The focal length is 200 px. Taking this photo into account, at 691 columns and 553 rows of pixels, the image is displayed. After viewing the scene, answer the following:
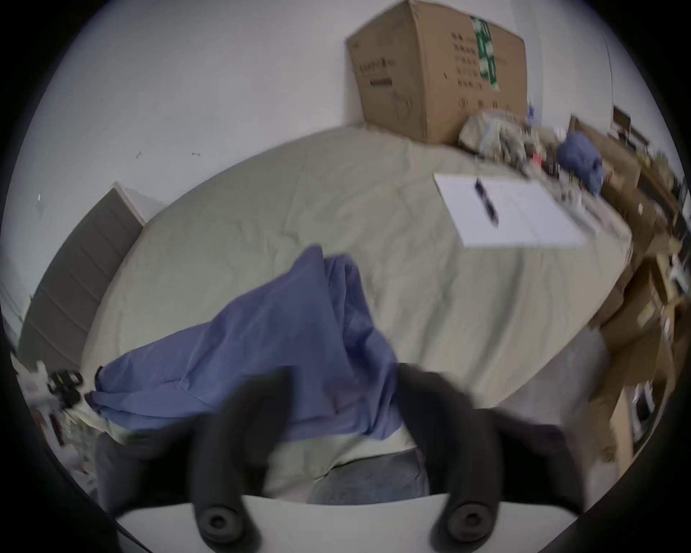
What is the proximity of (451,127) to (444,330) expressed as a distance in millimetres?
648

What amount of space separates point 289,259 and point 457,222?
0.273 metres

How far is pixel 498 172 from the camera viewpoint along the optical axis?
375 millimetres

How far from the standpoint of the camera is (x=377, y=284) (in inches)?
9.80

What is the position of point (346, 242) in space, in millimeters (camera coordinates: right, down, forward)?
(2, -51, 302)

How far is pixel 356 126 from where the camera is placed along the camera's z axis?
80.6cm

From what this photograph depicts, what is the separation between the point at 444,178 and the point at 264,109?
0.943 metres

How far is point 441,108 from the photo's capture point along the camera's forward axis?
17.06 inches

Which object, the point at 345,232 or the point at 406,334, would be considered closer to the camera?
the point at 406,334

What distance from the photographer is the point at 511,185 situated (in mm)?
336

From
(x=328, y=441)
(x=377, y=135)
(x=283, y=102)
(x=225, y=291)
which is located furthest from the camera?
(x=283, y=102)

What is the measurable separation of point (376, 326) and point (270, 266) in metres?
0.187

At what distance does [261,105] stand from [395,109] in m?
0.655

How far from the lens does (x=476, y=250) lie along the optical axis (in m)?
0.253

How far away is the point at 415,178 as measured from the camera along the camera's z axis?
1.280 ft

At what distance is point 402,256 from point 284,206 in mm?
277

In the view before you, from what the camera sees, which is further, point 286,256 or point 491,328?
point 286,256

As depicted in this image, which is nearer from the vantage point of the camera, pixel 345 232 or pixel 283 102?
pixel 345 232

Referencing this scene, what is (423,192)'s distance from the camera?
35.2cm

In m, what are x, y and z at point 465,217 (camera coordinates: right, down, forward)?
(0.200, -0.099, 0.295)

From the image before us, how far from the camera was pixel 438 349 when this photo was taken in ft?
0.612

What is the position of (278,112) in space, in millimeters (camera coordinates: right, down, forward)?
(-334, -822, 774)

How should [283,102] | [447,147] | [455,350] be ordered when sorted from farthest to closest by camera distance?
[283,102], [447,147], [455,350]
